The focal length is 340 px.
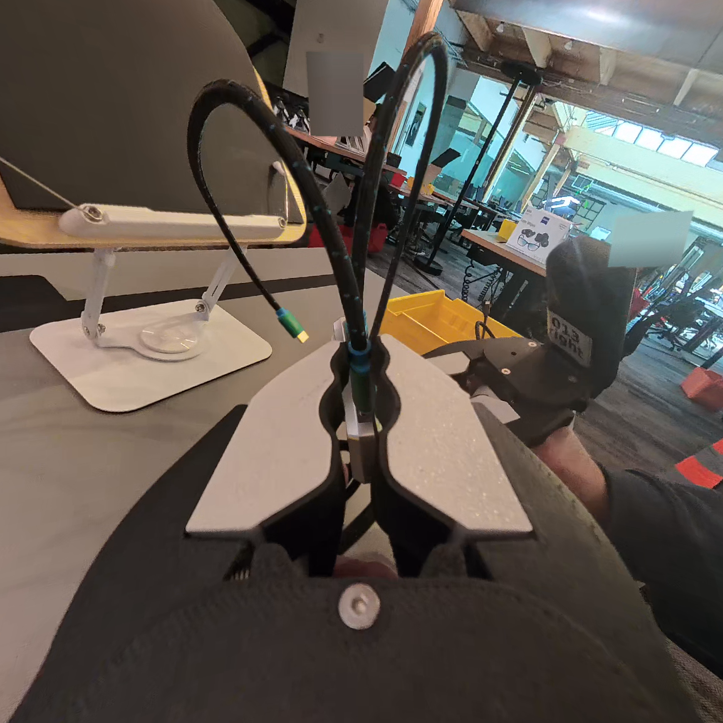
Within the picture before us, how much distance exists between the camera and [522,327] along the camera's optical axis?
223.3 cm

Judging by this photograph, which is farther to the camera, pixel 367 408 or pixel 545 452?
pixel 545 452

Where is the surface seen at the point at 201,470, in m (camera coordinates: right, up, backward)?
(-0.036, -0.024, -0.073)

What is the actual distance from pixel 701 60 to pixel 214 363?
471.7 cm

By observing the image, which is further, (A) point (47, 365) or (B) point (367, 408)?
(A) point (47, 365)

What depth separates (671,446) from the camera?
243.1 centimetres

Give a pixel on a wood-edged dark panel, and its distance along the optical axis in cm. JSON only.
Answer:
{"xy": [91, 103], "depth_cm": 27.0}

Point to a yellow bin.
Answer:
(432, 319)

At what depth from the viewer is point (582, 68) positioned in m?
4.995

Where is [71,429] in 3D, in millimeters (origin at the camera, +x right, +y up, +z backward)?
(-258, -60, -295)

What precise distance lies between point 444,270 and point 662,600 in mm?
4396

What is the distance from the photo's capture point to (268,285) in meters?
0.662

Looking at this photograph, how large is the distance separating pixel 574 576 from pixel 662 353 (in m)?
6.413

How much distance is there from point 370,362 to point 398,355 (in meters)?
0.019

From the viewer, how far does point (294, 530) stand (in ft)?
0.216

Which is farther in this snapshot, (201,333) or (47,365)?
(201,333)

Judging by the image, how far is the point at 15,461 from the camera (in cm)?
25.9

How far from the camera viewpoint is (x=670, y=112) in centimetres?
471.9

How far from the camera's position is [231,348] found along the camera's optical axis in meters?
0.458
